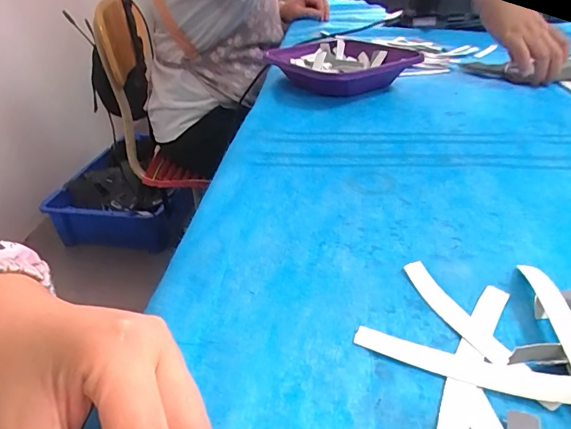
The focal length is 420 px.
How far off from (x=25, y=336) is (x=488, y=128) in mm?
395

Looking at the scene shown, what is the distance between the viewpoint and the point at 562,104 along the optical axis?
16.74 inches

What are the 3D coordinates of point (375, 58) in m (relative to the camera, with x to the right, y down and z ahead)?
(0.101, -0.175, 0.471)

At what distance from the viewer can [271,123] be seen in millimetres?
445

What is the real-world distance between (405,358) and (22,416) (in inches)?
6.56

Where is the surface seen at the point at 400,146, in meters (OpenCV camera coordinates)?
(0.107, -0.064, 0.392)

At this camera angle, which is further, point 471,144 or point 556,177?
point 471,144

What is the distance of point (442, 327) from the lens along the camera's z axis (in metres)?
0.229

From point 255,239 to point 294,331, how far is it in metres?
0.086

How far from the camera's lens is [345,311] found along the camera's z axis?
0.240 metres

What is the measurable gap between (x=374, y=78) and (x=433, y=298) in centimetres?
27.3

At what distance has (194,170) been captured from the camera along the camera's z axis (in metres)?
0.903

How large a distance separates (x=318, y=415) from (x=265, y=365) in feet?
0.122

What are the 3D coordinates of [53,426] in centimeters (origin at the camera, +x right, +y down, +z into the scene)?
(-8.3, 7.6, 15.4)

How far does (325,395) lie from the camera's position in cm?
20.3

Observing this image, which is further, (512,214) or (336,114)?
(336,114)

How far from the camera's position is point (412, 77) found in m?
0.480

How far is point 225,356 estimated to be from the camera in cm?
22.2

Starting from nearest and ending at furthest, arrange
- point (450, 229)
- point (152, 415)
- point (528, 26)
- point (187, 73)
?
point (152, 415) < point (450, 229) < point (528, 26) < point (187, 73)

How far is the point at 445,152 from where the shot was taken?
37.6cm

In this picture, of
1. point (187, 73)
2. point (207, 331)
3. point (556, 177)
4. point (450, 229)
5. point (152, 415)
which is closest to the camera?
point (152, 415)

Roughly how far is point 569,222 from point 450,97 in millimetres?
217

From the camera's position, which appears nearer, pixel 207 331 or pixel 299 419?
pixel 299 419
